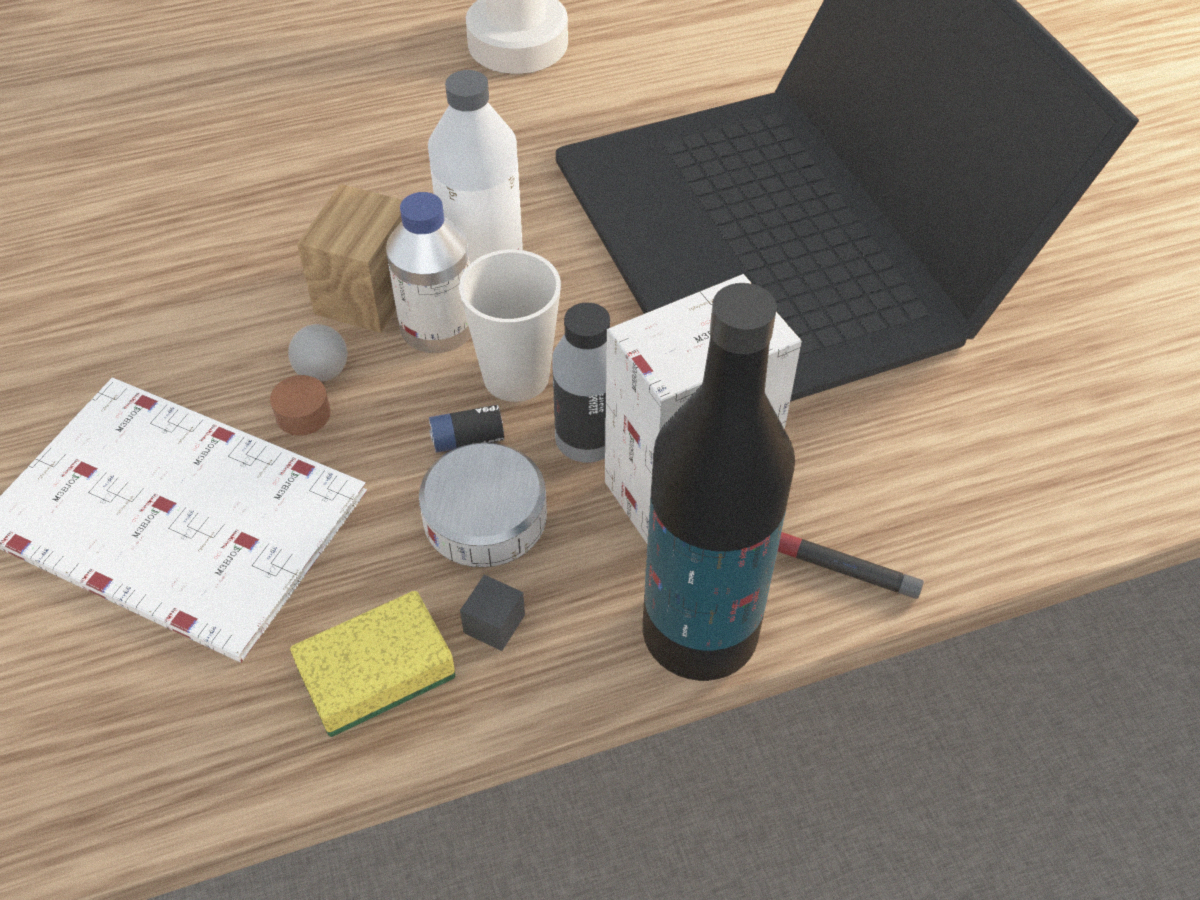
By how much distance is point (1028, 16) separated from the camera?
920 millimetres

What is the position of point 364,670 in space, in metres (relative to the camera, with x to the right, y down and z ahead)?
(-0.144, 0.135, 0.784)

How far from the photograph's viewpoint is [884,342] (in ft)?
3.193

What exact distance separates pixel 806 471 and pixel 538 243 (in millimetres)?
305

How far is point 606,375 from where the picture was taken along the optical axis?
2.672 feet

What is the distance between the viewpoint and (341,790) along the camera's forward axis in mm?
767

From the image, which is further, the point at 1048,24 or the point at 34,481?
the point at 1048,24

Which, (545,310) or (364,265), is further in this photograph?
(364,265)

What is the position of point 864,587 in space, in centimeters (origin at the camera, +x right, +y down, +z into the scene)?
(17.6, 9.2, 85.5)

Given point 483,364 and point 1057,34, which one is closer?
point 483,364

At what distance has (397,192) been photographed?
3.579 feet

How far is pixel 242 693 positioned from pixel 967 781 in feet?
3.455

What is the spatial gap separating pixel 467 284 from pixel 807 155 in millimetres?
366

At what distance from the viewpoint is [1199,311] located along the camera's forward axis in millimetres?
1011

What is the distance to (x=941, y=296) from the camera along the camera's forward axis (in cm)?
99.7

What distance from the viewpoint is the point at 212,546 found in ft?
2.825

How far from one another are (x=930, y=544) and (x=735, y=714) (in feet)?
2.621
